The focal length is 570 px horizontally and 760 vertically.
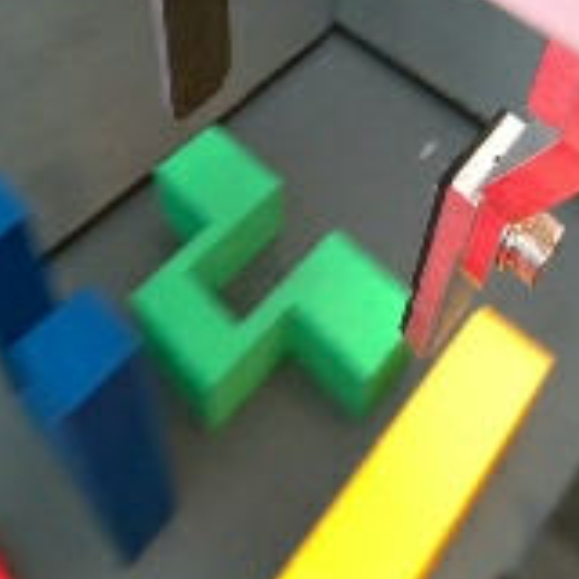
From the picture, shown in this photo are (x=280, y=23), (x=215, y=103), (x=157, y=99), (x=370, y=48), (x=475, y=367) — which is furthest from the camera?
(x=370, y=48)

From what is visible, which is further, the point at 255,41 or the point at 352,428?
the point at 255,41

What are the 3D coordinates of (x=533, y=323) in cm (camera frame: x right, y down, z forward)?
(13.6, 1.5, 32.1)

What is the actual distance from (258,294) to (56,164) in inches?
5.31

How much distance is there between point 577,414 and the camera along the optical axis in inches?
11.53

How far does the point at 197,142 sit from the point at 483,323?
0.18 metres

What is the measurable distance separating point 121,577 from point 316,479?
95 millimetres

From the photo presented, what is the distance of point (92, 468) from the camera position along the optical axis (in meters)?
0.19

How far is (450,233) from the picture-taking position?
0.389ft

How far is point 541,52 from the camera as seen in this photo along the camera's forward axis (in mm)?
376

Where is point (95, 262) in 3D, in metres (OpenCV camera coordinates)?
(-0.117, -0.012, 0.337)

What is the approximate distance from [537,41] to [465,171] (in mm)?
311

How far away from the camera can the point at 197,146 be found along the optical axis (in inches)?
13.55

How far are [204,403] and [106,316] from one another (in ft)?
0.29

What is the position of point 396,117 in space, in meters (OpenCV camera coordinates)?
(0.076, -0.092, 0.410)

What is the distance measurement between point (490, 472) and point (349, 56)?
27.5 cm

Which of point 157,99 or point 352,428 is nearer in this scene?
point 352,428

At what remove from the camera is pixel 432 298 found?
131 mm

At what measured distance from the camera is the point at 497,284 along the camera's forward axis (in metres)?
0.34

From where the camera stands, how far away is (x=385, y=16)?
436 millimetres

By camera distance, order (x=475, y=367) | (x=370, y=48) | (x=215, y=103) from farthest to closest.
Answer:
(x=370, y=48) → (x=215, y=103) → (x=475, y=367)

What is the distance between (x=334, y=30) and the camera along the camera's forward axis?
0.47 meters

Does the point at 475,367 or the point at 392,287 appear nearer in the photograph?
the point at 475,367
